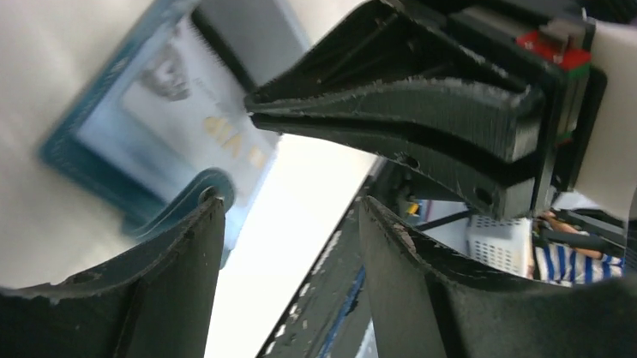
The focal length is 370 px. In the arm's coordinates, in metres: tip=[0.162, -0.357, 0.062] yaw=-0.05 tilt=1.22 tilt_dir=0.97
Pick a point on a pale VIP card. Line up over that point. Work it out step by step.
Pale VIP card: at (184, 94)
Going straight down, the gripper lands at: (200, 200)
Offset right in the image ~ -0.019 m
Offset up in the image ~ 0.047 m
Image right, in the arm's axes = (cos(yaw), sin(yaw)) = (cos(-0.05), sin(-0.05)) = (0.999, -0.050)
Image up, in the arm's axes = (-sin(yaw), cos(yaw)) = (0.050, 0.999)
Move = offset right * image right + offset up * image up = -0.019 * (0.999, -0.050) + 0.047 * (0.050, 0.999) = (-0.017, 0.048) m
Goal = tip + move = (0.162, -0.357) + (-0.017, 0.048) = (0.145, -0.309) m
Length of the move = sqrt((-0.017)**2 + 0.048**2) = 0.051 m
Already lined up (within 0.02 m)? 0.051 >= 0.02, so no
